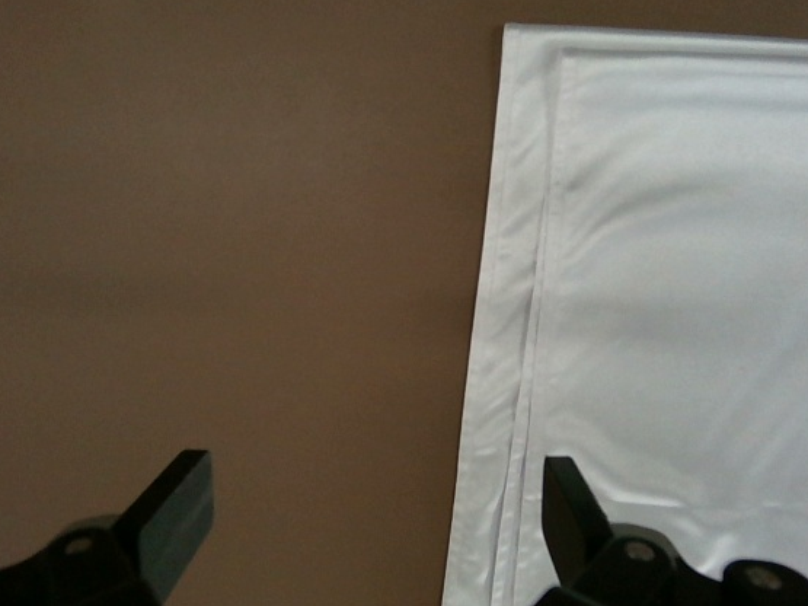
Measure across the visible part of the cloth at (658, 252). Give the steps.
True size ≈ 39.1 cm
Edges: (658, 34), (658, 529)
Size in the image = 529 − 34 = 495 px
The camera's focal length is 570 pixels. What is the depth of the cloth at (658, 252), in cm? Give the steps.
Depth = focal length × true size ÷ size in the image = 570 × 39.1 ÷ 495 = 45.0 cm
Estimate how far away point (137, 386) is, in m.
0.466
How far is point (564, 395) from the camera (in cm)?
45.0
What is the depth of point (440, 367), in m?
0.452
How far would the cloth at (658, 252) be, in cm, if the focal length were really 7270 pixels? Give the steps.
Depth = focal length × true size ÷ size in the image = 7270 × 39.1 ÷ 495 = 574.3 cm
